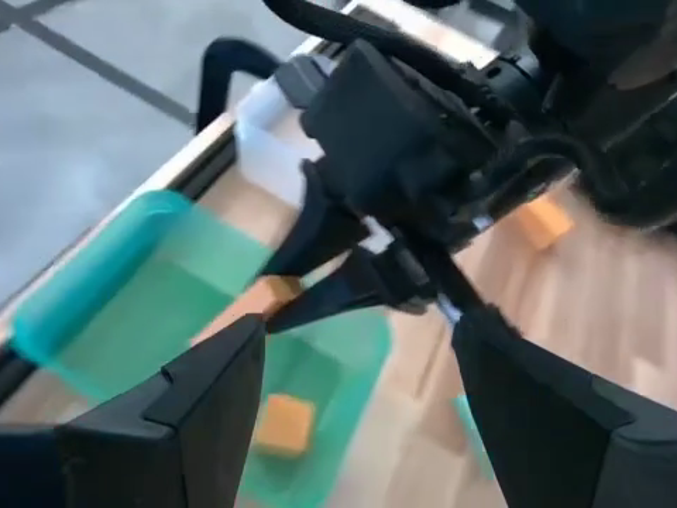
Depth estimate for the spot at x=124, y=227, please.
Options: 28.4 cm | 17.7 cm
28.4 cm
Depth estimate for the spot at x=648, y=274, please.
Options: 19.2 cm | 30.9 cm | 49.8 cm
49.8 cm
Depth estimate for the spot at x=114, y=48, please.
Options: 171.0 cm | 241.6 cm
171.0 cm
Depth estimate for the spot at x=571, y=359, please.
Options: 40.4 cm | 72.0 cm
40.4 cm
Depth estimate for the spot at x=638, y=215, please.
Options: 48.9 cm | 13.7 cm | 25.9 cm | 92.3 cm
13.7 cm
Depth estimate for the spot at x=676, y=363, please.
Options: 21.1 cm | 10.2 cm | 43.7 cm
43.7 cm
